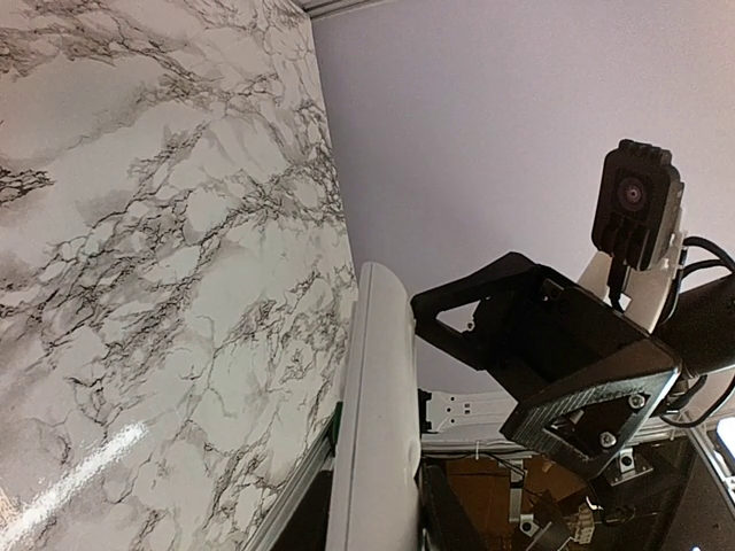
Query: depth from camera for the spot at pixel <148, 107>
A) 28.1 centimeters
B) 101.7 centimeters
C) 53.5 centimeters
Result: A
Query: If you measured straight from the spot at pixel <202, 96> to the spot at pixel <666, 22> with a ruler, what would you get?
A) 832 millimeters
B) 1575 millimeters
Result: A
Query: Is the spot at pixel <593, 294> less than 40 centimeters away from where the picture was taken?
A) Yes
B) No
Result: A
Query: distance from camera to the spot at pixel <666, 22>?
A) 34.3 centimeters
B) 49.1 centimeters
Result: B
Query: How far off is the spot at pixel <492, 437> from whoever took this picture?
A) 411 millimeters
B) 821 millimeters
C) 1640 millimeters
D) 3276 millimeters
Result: B
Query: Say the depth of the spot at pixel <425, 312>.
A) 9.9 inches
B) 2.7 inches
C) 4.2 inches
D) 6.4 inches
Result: D
